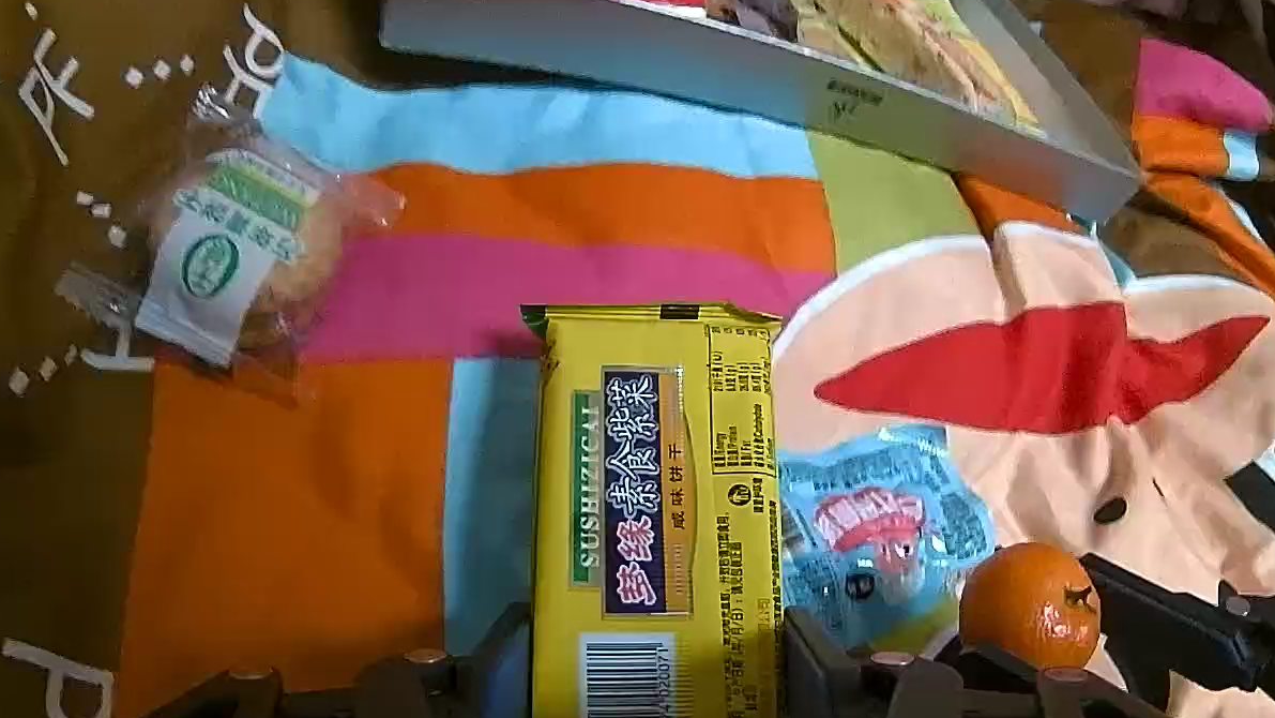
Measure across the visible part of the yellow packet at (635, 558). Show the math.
Physical size ≈ 4.4 cm
Opposite edges: (535, 558), (778, 558)
Apparent size = 778 - 535 = 243 px
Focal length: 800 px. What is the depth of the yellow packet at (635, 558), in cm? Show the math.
Depth = focal length × physical size / apparent size = 800 × 4.4 / 243 = 14.5 cm
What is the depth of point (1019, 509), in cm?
27.3
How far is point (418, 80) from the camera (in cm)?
25.1
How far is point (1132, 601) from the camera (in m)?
0.166
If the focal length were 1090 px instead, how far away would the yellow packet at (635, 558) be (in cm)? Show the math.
Depth = focal length × physical size / apparent size = 1090 × 4.4 / 243 = 19.7 cm
